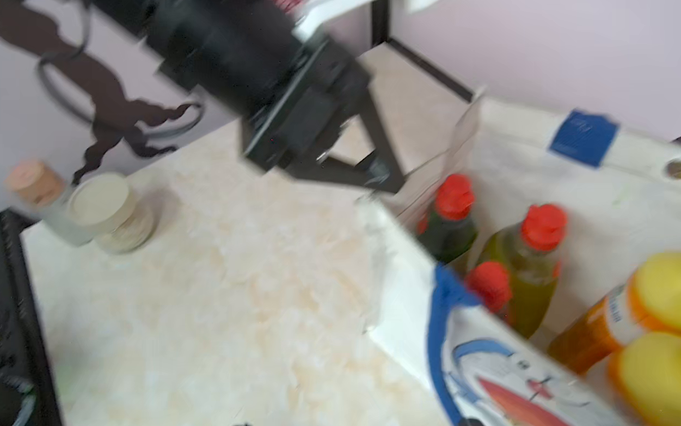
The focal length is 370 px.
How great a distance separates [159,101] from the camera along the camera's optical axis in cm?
63.9

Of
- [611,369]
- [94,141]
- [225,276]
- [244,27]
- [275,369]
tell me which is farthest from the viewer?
[94,141]

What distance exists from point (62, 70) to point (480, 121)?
0.57 m

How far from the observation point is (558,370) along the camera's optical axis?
0.596 feet

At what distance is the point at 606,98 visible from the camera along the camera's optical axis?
0.49 meters

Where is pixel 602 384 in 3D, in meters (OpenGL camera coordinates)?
(0.177, -0.108, -0.233)

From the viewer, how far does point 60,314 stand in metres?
0.48

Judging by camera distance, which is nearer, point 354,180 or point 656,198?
point 354,180

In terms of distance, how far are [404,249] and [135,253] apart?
440 mm

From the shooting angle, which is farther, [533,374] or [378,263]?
[378,263]

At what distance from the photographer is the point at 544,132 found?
0.953ft

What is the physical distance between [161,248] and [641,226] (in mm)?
558

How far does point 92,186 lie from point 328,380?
39.2 centimetres

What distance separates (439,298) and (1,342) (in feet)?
1.78

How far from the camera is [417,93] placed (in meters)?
0.68

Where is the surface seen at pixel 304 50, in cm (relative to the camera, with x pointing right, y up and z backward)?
(-1.8, 7.4, -18.7)

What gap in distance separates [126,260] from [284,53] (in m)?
0.45

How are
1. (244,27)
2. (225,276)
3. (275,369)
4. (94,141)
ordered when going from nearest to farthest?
(244,27)
(275,369)
(225,276)
(94,141)

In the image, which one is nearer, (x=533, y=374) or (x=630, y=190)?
(x=533, y=374)

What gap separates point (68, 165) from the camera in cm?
61.2

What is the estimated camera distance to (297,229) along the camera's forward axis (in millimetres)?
529

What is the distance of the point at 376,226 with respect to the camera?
25.8cm

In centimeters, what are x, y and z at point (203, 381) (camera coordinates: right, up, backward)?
(-15.8, -18.2, -41.9)
